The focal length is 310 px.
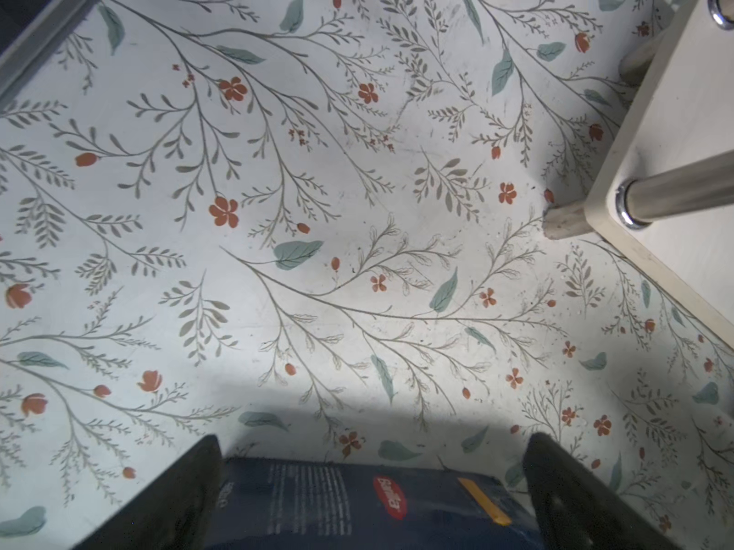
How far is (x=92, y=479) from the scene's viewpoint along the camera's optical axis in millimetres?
178

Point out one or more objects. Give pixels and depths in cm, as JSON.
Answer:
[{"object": "chrome shelf leg", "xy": [719, 180], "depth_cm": 14.2}]

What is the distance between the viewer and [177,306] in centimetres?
19.0

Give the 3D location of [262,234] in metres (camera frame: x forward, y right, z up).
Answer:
(0.202, -0.067, 0.025)

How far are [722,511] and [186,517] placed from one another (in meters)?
0.444

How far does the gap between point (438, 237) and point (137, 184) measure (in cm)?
19.7

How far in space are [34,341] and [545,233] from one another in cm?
34.3

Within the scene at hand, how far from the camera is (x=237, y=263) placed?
0.651 ft

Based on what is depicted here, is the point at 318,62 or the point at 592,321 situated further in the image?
the point at 592,321

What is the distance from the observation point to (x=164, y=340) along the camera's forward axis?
0.617ft

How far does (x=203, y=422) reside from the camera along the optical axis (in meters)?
0.191

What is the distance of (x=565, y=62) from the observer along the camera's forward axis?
258 mm

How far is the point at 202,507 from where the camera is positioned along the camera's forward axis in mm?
85

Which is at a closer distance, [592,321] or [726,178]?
[726,178]

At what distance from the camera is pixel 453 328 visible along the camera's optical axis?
0.227 m

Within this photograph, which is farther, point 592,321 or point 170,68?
point 592,321

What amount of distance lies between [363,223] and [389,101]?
87mm

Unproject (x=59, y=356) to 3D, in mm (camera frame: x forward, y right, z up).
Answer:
(177, -173, -43)
